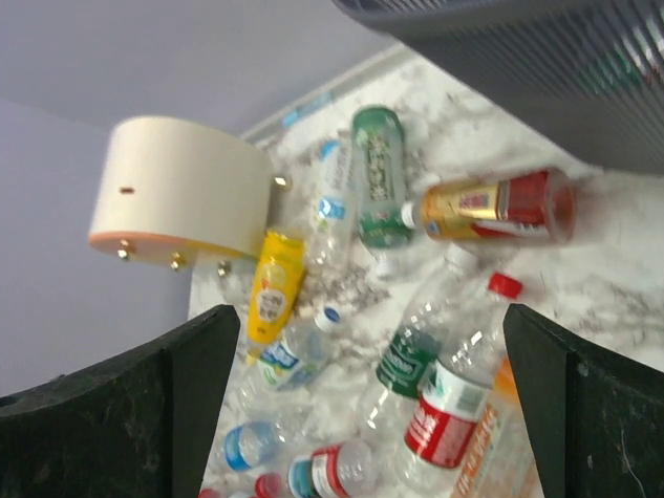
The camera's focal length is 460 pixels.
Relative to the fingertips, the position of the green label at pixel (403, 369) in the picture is lower.
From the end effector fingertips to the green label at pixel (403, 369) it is 33.4 centimetres.
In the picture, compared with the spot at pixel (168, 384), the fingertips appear higher.
